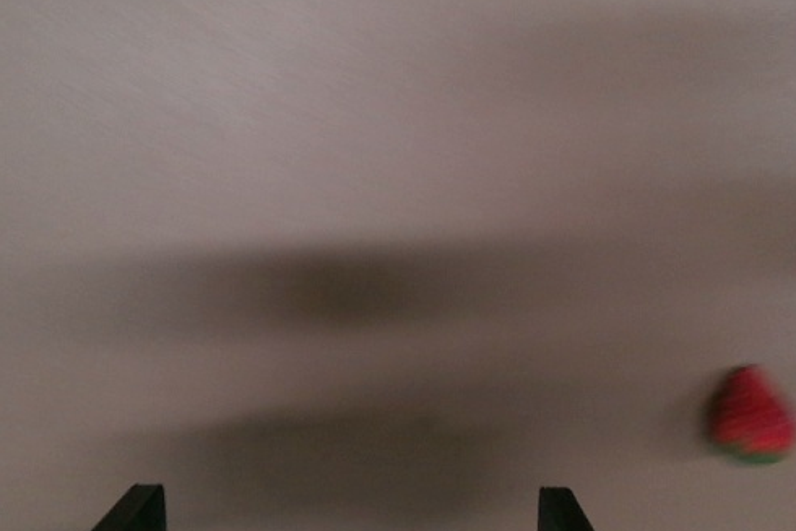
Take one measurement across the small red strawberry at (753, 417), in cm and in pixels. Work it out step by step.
Physical size ≈ 3.1 cm
Edge pixels: (717, 442), (781, 398)
Size in the image = sqrt((781 - 717)^2 + (442 - 398)^2) = 78 px
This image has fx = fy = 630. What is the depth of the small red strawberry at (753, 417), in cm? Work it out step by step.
Depth = focal length * physical size / size in the image = 630 * 3.1 / 78 = 25.0 cm
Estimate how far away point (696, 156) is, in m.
0.249
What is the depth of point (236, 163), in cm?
22.1
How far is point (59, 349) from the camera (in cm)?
22.1
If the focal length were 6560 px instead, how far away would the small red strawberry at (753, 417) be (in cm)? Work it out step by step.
Depth = focal length * physical size / size in the image = 6560 * 3.1 / 78 = 260.7 cm
